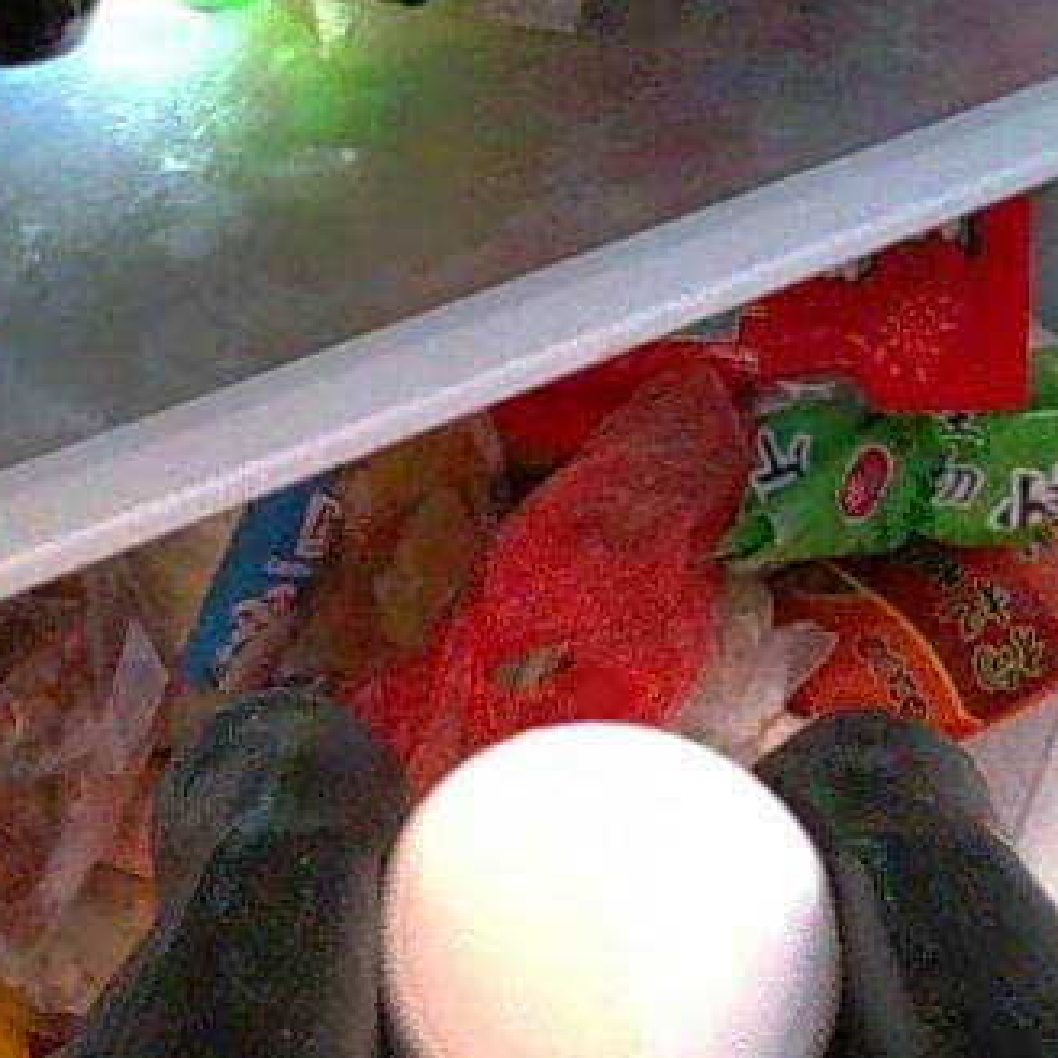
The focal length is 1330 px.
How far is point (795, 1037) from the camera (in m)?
0.074
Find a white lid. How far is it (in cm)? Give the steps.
Position in the image: (614, 953)
Edges: (388, 966), (837, 966)
Span in pixels = 837 − 388 = 449 px
True span ≈ 2.6 cm
Depth = focal length × true span / span in pixels = 1330 × 2.6 / 449 = 7.7 cm
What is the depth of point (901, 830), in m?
0.080
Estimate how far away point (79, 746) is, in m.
0.348
